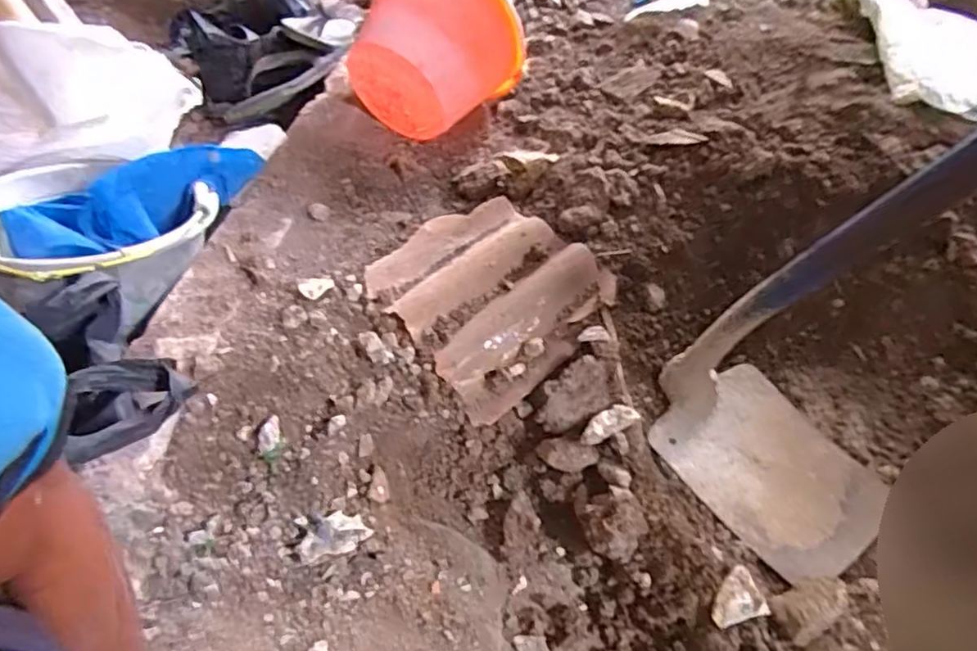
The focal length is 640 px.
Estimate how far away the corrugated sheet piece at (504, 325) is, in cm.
74.7
